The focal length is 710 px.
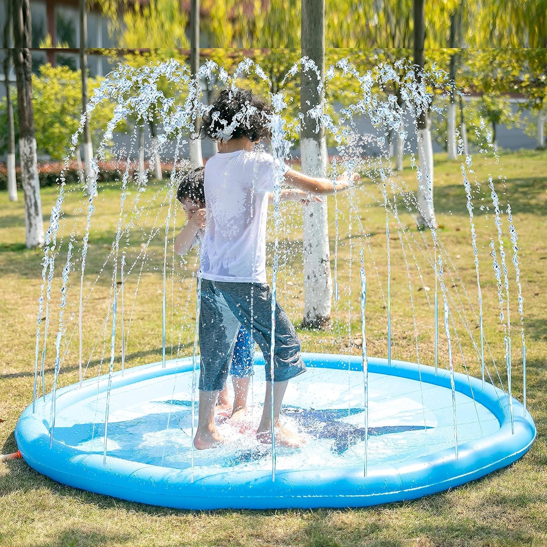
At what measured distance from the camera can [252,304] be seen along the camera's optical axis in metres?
3.24

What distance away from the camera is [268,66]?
49.3 ft

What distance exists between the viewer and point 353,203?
37.4 feet

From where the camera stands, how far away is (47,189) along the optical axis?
1775cm

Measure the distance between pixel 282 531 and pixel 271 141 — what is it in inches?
65.2

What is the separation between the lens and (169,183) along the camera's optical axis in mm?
13609

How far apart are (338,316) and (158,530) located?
386 cm

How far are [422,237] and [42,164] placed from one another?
37.5 feet

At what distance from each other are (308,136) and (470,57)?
896cm

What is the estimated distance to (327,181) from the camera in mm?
3227

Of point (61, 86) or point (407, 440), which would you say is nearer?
point (407, 440)

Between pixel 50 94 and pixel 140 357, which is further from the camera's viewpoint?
pixel 50 94

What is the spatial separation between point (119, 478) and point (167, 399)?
4.24 ft

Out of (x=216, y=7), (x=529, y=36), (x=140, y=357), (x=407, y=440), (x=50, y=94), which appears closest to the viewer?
(x=407, y=440)

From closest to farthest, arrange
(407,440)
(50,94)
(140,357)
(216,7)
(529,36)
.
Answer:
(407,440) < (140,357) < (216,7) < (529,36) < (50,94)

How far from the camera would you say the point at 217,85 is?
1544cm

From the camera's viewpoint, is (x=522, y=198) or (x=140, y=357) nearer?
(x=140, y=357)

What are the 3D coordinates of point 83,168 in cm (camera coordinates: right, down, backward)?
(-448, -247, -1680)

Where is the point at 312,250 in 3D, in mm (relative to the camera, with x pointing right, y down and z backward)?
(319, -188, -5906)

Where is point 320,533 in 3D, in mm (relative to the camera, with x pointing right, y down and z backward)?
(181, 1007, -2762)

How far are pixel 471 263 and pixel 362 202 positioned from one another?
16.2ft

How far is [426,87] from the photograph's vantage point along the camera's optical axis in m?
12.2

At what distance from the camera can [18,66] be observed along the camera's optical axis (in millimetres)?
9812
